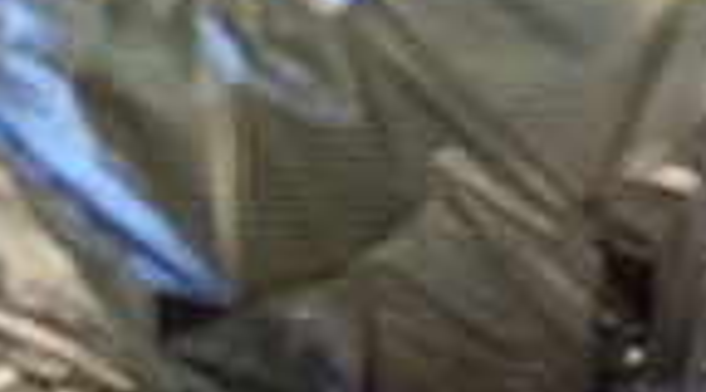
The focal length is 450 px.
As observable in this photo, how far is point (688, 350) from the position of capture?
0.12m

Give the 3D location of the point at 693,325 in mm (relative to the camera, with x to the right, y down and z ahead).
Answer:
(92, 35, 117)

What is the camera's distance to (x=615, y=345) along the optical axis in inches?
5.03

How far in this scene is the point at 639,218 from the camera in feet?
0.38

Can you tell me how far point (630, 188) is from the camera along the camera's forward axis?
0.13 m

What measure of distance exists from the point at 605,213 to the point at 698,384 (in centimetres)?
5.2

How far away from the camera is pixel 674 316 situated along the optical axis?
0.12 m

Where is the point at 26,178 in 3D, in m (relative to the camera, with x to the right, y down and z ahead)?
(-0.104, -0.005, 0.145)

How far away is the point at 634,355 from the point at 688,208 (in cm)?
4.5

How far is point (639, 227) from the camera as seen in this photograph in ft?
0.39

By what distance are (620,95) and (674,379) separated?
0.09 m

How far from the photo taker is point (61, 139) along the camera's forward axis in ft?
0.49

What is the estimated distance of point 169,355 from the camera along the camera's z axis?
125 millimetres

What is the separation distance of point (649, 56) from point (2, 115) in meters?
0.21

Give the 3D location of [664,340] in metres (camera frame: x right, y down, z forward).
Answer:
(0.086, 0.040, 0.120)

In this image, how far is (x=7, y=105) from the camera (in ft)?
0.46
